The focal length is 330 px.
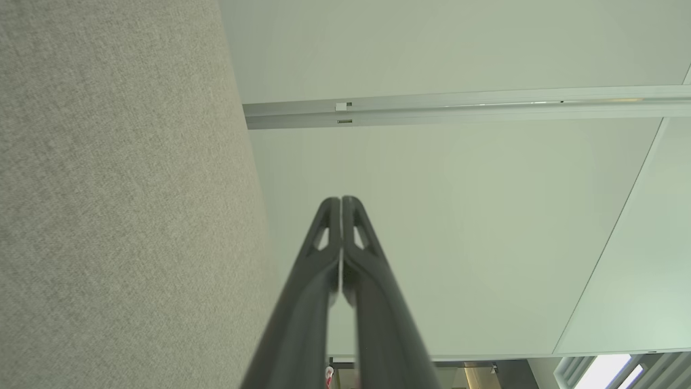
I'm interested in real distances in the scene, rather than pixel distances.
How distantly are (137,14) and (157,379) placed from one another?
251 mm

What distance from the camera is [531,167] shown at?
2.808 ft

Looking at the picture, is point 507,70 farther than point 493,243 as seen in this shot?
No

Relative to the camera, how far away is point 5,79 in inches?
4.91

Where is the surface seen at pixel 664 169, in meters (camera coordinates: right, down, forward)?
(0.844, -0.066, 0.866)

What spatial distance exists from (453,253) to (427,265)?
3.36 inches

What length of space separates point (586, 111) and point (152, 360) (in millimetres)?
927

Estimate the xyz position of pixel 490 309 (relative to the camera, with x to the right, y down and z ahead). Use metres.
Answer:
(0.503, 0.396, 1.154)

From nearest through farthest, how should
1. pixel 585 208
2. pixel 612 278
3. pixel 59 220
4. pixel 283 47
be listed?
pixel 59 220
pixel 283 47
pixel 585 208
pixel 612 278

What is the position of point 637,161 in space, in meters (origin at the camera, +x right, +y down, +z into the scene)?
(0.755, -0.084, 0.850)

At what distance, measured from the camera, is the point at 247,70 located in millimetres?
701

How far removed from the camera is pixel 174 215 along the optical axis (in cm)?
24.5

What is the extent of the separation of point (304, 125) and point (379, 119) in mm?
178

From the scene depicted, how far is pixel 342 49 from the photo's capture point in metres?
0.68

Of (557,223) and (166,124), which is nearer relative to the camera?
(166,124)

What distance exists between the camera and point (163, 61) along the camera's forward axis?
0.766 feet

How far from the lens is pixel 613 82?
733 mm

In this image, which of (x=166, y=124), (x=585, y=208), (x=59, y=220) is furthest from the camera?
(x=585, y=208)

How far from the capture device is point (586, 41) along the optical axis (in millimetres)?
686

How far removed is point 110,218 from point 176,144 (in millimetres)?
85

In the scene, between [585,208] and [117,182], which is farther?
[585,208]

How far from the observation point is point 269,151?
825mm

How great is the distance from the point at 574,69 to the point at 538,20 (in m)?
0.14
